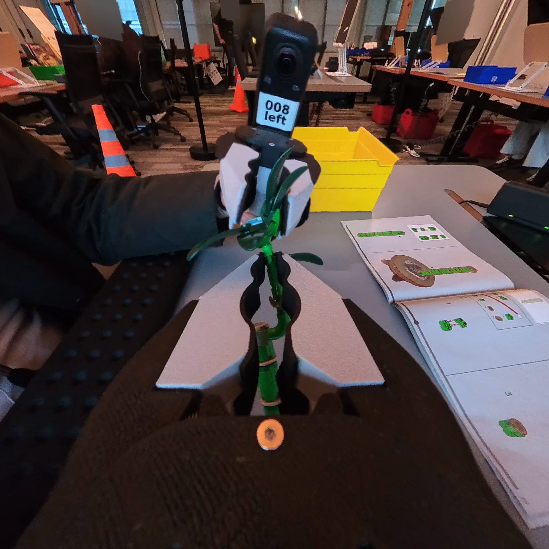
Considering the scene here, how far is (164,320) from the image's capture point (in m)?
0.260

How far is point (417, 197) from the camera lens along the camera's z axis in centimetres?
49.9

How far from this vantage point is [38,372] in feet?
0.689

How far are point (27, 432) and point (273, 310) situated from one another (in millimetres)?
231

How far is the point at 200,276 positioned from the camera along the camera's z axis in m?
0.326

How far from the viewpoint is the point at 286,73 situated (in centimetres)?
20.1

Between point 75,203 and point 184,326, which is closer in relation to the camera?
point 184,326

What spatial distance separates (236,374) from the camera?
69 mm

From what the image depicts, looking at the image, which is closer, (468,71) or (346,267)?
(346,267)

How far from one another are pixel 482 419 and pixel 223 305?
0.255m

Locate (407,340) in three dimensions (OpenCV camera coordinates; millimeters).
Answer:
(148, 73, 255)

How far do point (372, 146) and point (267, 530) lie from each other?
55.9 cm

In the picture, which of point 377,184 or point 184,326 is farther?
point 377,184

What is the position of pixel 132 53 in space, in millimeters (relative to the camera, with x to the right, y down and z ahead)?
(-1477, -2295, 2396)

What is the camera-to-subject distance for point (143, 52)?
7.926 ft

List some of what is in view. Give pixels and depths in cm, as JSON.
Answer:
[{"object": "green stalk", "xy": [268, 371], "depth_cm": 13.0}, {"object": "desk", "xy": [416, 190], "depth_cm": 52.2}]

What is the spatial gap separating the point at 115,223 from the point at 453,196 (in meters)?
0.641

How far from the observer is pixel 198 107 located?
7.765 ft
